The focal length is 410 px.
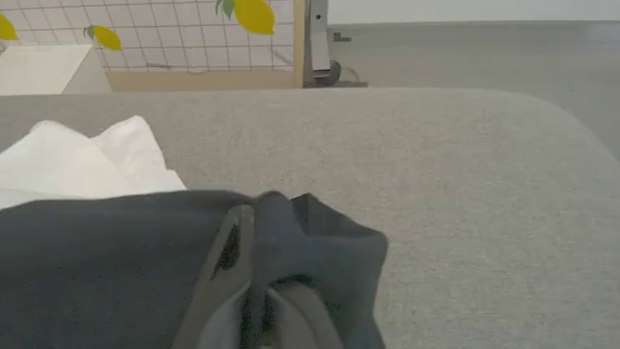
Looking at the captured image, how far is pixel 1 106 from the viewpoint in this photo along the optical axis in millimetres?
375

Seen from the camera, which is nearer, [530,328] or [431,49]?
[530,328]

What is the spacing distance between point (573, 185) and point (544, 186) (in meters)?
0.025

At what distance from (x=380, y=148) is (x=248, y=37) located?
0.549m

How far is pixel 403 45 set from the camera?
3.457 feet

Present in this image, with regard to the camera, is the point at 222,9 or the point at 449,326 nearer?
the point at 449,326

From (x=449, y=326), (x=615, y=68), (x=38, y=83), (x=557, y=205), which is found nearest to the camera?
(x=449, y=326)

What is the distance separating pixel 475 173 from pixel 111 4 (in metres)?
0.737

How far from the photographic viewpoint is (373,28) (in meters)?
1.000

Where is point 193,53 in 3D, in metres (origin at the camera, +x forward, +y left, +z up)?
(0.843, 0.245, 0.257)

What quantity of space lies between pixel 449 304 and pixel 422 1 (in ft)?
2.695

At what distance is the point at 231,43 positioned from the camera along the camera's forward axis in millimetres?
828

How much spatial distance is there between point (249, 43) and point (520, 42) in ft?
2.096

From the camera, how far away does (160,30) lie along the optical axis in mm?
803

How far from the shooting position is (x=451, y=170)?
0.353 metres

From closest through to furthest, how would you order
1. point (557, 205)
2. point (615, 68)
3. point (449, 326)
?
point (449, 326)
point (557, 205)
point (615, 68)

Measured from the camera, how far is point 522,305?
286mm

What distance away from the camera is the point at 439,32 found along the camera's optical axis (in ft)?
3.360

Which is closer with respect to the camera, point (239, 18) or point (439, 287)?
point (439, 287)

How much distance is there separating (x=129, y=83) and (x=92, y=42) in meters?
0.118

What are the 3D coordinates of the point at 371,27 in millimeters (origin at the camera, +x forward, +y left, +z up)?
(999, -138, 341)

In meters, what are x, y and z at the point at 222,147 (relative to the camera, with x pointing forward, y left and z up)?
(0.348, 0.075, 0.023)

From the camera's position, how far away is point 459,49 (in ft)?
3.436
